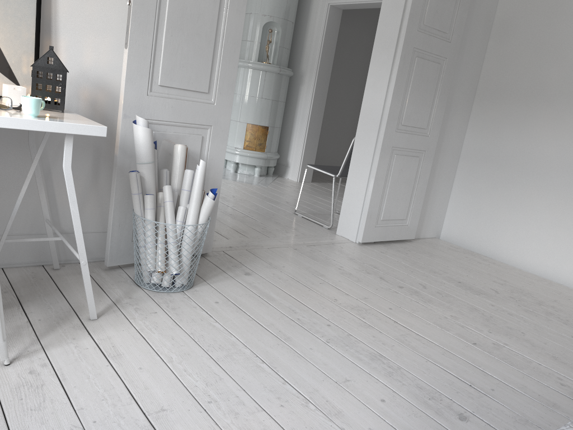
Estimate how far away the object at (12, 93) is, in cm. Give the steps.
Edge pixels: (2, 94), (26, 94)
True size ≈ 9.7 cm
Size in the image = 26 - 2 = 24 px
Focal length ≈ 500 px
Depth = focal length × true size / size in the image = 500 × 9.7 / 24 = 202.1 cm
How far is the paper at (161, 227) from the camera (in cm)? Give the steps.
Edge pixels: (160, 191), (160, 272)
True size ≈ 39.0 cm
Size in the image = 272 - 191 = 81 px
Depth = focal length × true size / size in the image = 500 × 39.0 / 81 = 240.7 cm
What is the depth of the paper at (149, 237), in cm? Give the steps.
Edge pixels: (149, 194), (152, 271)
True size ≈ 36.8 cm
Size in the image = √((152 - 149)² + (271 - 194)²) = 77 px
Depth = focal length × true size / size in the image = 500 × 36.8 / 77 = 239.0 cm
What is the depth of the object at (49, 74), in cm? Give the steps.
Edge pixels: (52, 46), (46, 109)
True size ≈ 25.4 cm
Size in the image = √((52 - 46)² + (109 - 46)²) = 63 px
Depth = focal length × true size / size in the image = 500 × 25.4 / 63 = 201.6 cm
